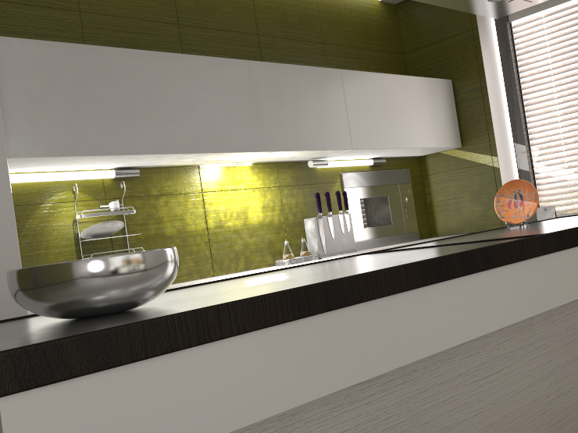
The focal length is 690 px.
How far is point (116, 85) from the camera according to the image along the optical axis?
2.71m

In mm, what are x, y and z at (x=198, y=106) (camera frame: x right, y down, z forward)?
(-388, -473, 2975)

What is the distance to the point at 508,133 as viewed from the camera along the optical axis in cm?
436

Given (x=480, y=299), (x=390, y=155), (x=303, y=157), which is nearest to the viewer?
(x=480, y=299)

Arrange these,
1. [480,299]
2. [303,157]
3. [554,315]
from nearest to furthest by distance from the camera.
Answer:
1. [480,299]
2. [554,315]
3. [303,157]

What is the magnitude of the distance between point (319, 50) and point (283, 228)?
113cm

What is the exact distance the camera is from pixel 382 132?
3838mm

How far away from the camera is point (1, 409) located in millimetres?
832

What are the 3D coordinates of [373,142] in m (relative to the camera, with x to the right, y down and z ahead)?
(0.46, -0.40, 3.77)

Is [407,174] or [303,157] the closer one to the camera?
[303,157]

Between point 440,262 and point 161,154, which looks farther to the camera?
point 161,154

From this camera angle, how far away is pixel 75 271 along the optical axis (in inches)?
45.1

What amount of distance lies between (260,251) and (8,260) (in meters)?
1.55

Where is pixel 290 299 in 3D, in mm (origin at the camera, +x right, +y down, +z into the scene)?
(3, 141, 1175)

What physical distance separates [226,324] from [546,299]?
1.06 metres

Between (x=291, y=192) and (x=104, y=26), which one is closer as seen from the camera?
(x=104, y=26)

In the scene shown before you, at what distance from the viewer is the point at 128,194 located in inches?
121

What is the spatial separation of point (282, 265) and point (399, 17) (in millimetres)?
2111

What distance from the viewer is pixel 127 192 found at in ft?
10.1

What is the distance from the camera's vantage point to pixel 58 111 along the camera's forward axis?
99.5 inches

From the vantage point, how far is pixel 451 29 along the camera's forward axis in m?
4.38

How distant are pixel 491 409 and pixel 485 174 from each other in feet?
8.44

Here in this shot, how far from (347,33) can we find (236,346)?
3469mm
